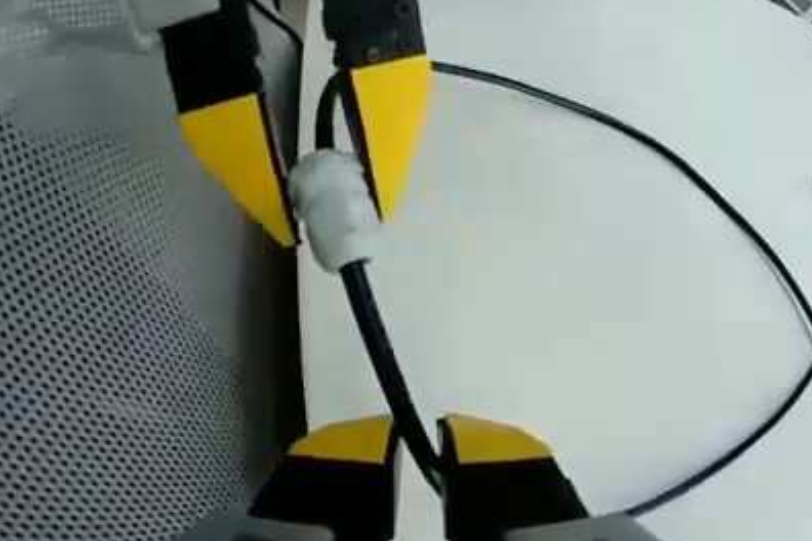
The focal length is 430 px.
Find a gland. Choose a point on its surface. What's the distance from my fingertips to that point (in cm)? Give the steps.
Where the fingertips would meet: pixel (440, 425), depth ≈ 12.5 cm
Gland: pixel (329, 197), depth ≈ 10.4 cm
Forward = object depth - fingertip depth = 10.4 - 12.5 = -2.1 cm
Right of the fingertips ≈ -2.8 cm
Down from the fingertips ≈ -6.9 cm
Straight-line distance = √(forward² + right² + down²) = √((-2.1)² + (-2.8)² + (-6.9)²) = 7.7 cm
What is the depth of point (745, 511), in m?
0.16
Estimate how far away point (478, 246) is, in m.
0.22
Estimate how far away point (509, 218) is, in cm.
23.3
